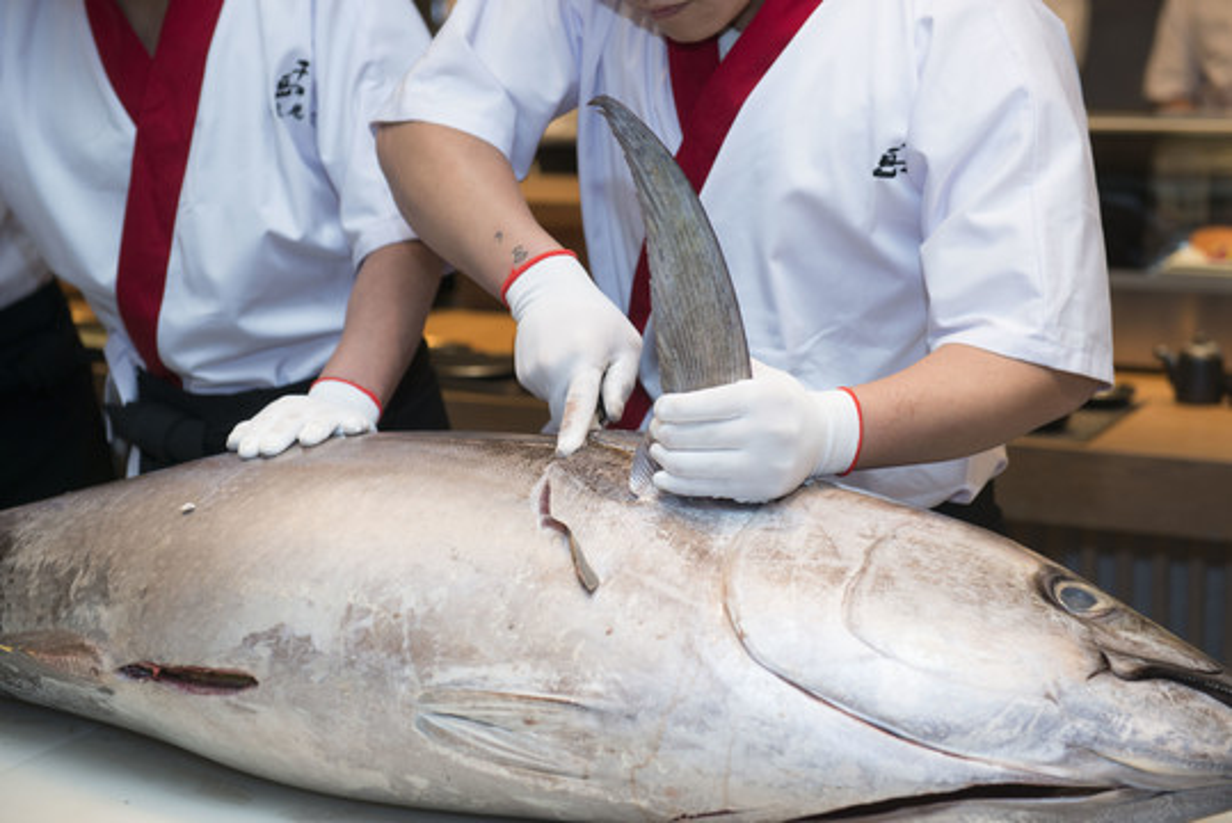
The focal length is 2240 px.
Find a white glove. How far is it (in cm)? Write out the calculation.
Pixel: (753, 437)
Opposite edges: (650, 449), (860, 424)
Size in pixels = √((860 − 650)² + (449 − 424)²) = 211 px
True size ≈ 14.5 cm
Distance = focal length × true size ÷ size in pixels = 2240 × 14.5 ÷ 211 = 153.9 cm
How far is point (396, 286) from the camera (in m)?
1.965
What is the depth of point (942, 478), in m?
1.799
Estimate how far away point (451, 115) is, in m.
1.891
